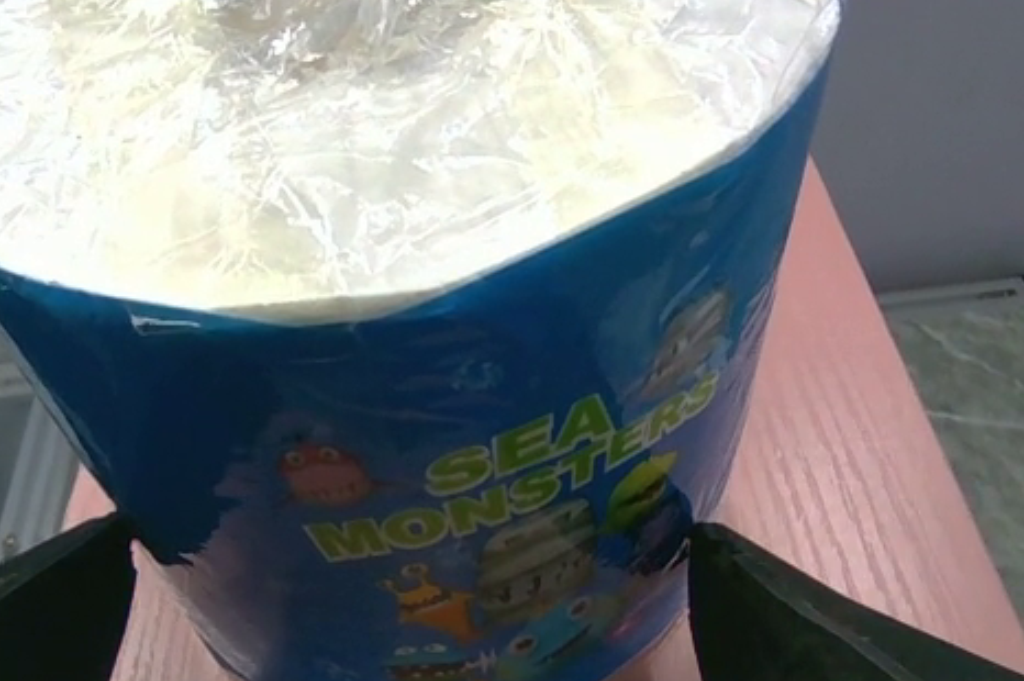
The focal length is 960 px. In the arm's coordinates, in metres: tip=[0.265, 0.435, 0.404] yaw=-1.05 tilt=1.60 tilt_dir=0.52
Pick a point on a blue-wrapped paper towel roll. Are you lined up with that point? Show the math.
Blue-wrapped paper towel roll: at (348, 154)
Spot straight below the gripper: (402, 543)
Gap right in the image: about 0.004 m
Gap up in the image: about -0.006 m (measured parallel to the ground, though from here the point appears above the landing spot)
Image right, in the arm's axes = (cos(yaw), sin(yaw)) = (cos(-1.05), sin(-1.05)) = (0.498, -0.867)
Image up, in the arm's axes = (-sin(yaw), cos(yaw)) = (0.867, 0.498)
Move = gap right * image right + gap up * image up = 0.004 * (0.498, -0.867) + (-0.006) * (0.867, 0.498) = (-0.003, -0.006) m
New position = tip + move = (0.265, 0.435) + (-0.003, -0.006) = (0.262, 0.429) m
Length of the move = sqrt((-0.003)^2 + (-0.006)^2) = 0.007 m
Lined up (within 0.02 m)? 0.007 < 0.02, so yes
